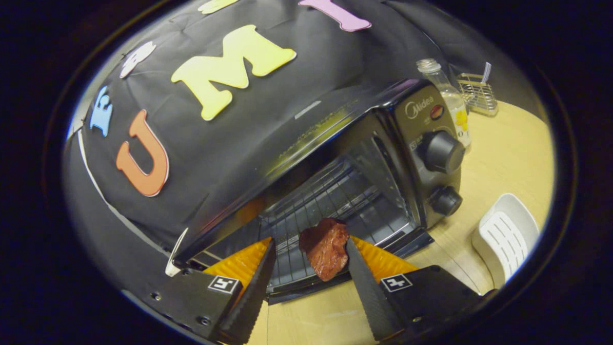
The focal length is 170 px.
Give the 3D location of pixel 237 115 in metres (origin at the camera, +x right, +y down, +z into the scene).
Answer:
(-0.198, -0.187, 0.423)

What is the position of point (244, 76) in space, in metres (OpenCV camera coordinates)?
(-0.181, -0.319, 0.382)

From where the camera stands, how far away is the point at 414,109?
0.08m

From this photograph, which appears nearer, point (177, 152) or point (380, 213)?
point (380, 213)

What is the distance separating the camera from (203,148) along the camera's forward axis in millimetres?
434

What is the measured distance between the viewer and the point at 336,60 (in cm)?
39.0

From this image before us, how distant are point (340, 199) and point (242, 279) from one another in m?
0.23

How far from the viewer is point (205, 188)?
18.81 inches

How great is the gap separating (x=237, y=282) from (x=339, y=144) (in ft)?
0.34

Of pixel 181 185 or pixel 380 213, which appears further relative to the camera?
pixel 181 185

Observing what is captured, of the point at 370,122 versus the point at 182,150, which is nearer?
the point at 370,122

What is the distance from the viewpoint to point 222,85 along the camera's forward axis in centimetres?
38.0

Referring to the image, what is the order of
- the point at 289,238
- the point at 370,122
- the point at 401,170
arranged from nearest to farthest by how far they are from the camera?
the point at 370,122 → the point at 401,170 → the point at 289,238

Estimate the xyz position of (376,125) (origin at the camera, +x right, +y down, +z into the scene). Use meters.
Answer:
(0.042, -0.033, 0.090)

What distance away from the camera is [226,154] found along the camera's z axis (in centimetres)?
45.5

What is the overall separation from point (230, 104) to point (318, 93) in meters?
0.26

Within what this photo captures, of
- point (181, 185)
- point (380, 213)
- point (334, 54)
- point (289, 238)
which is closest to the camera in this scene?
point (380, 213)

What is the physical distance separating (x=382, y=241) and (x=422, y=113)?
0.565 feet

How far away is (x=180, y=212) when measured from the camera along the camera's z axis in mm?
493

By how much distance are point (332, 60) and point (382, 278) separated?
55.9cm

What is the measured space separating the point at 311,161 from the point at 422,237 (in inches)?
6.89

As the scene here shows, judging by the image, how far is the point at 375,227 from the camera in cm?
20.2

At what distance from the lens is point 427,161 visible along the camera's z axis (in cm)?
10.0
